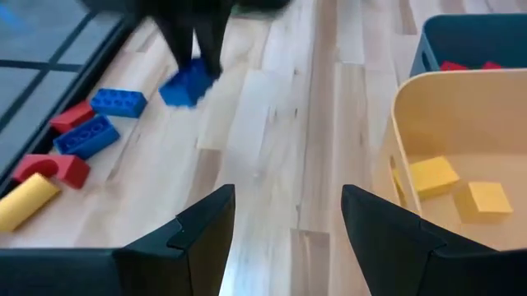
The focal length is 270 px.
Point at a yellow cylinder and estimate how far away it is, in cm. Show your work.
Position in the image: (35, 191)
Edge pixels: (13, 190), (33, 213)
Apparent span = √((33 - 13)² + (213 - 190)²) = 30 px
Real span ≈ 3.1 cm
Depth = focal length × real span / apparent span = 270 × 3.1 / 30 = 27.9 cm
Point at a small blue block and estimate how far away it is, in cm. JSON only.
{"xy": [94, 135], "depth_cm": 32.9}
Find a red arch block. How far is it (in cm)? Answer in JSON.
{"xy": [64, 167], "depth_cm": 29.1}
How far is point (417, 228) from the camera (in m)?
0.068
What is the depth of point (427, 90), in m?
0.233
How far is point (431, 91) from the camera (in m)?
0.234
